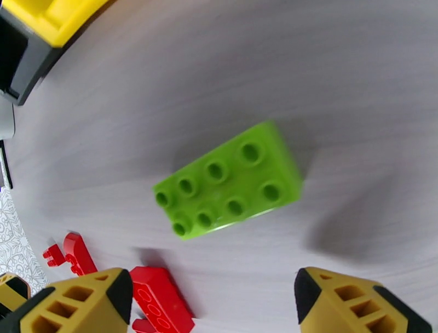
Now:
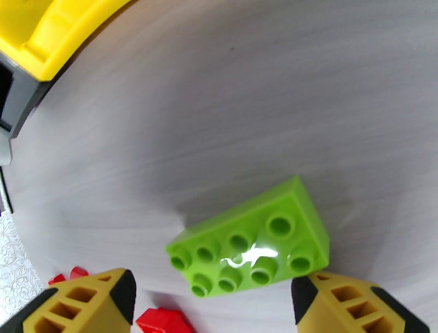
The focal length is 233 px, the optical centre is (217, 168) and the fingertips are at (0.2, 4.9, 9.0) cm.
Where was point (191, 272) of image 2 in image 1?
[173, 211]
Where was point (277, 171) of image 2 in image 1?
[252, 116]
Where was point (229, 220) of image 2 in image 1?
[207, 152]
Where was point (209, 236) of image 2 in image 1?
[190, 170]
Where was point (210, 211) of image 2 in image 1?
[194, 156]
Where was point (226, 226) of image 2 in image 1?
[204, 158]
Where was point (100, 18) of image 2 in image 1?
out of view
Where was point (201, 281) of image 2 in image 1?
[182, 218]
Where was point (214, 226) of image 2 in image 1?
[194, 160]
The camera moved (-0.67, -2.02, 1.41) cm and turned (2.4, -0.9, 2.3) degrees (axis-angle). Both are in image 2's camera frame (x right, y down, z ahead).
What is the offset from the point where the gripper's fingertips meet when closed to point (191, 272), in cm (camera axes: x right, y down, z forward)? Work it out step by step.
In image 1: (173, 211)
Lens distortion: too large to triangulate
Depth ~ 9.1 cm
Right of the camera ~ -1.1 cm
Down from the camera ~ 4.4 cm
Offset = (right, down, depth) - fingertips = (-1.1, 4.4, 9.1) - (0.2, 4.9, 9.0) = (-1.3, -0.5, 0.1) cm
Would closing now pinch that exact spot? yes
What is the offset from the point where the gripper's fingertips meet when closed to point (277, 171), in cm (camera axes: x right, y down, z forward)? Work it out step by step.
In image 1: (252, 116)
Lens distortion: small
Without the rotation = (252, 116) rotated by (-2.4, 0.9, -2.3) degrees = (254, 125)
Disparity in y = 125 - 171 = -46 px
Pixels from centre = 125 - 168 = -43 px
Depth = (focal length * move down - pixels from centre * move ahead) / disparity = (233 * (-2.02) - (-43) * 1.41) / (-46) = (-470.66 - (-60.63)) / (-46) = -410.03 / (-46) = 8.9 cm
Right of the camera = (x - centre x) * depth / focal length = (277 - 217) * 8.9 / 233 = 2.3 cm
Down from the camera = (y - centre y) * depth / focal length = (171 - 168) * 8.9 / 233 = 0.1 cm
Offset = (right, down, depth) - fingertips = (2.3, 0.1, 8.9) - (0.2, 4.9, 9.0) = (2.1, -4.8, -0.1) cm
Would closing now pinch that exact spot? no
